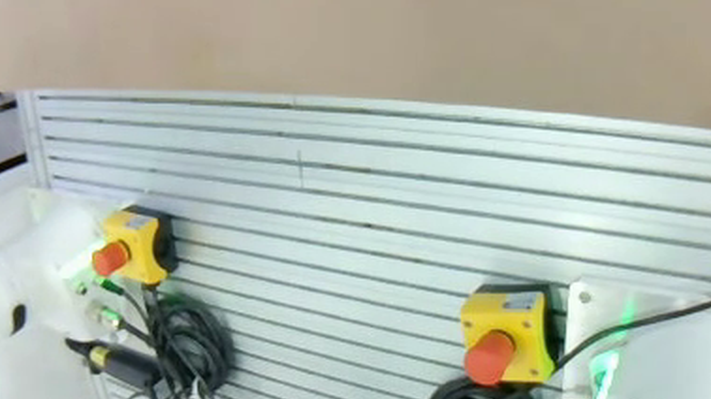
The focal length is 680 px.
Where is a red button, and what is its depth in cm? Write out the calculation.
Position in the image: (488, 360)
Opposite edges: (471, 377), (510, 339)
Size in the image = sqrt((510 - 471)**2 + (377 - 339)**2) = 54 px
Physical size ~ 4.7 cm
Distance from the camera = focal length * physical size / size in the image = 680 * 4.7 / 54 = 59.2 cm
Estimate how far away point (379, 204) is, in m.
0.678
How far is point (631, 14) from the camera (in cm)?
37.6
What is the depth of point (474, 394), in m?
0.690
